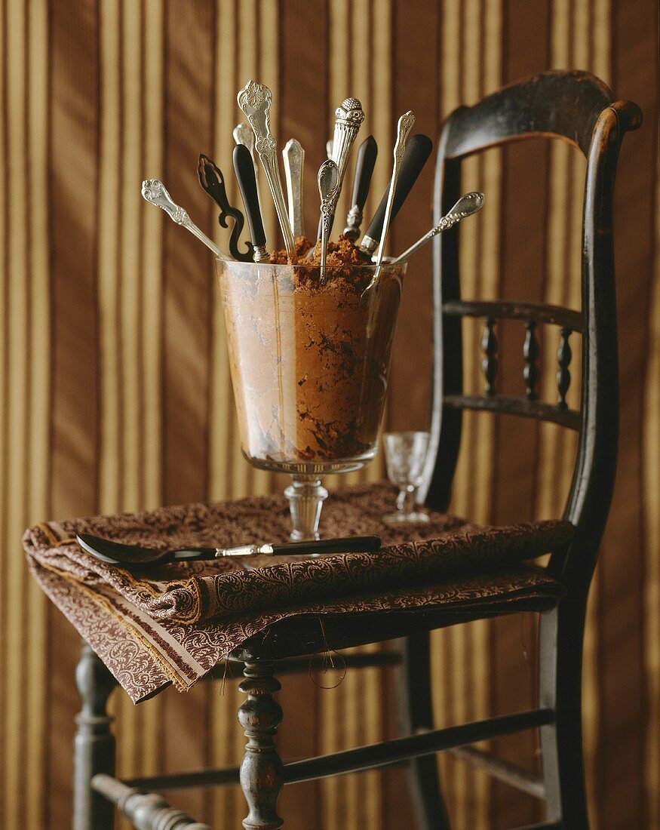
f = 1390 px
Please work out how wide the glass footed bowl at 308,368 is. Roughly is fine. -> about 13 centimetres
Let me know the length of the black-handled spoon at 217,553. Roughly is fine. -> about 23 centimetres
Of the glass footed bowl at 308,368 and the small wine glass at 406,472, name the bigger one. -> the glass footed bowl
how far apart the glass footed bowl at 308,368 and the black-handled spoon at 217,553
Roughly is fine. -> about 17 centimetres
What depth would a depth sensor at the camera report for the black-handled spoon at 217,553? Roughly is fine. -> about 110 centimetres
